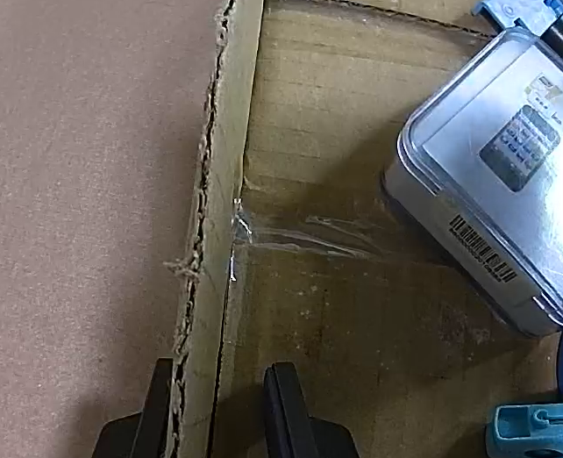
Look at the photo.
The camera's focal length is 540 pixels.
Q: Is the surface at <505, 110> less than 100 mm out from the lens? Return a boolean.
A: false
Q: What's the depth of the surface at <88, 253> in this frame?
A: 141 mm
Q: is the surface at <325, 97> more distant from the lens than the surface at <492, 406>
Return a boolean.
A: true
Q: i need the depth for the surface at <32, 373>
A: 129 mm
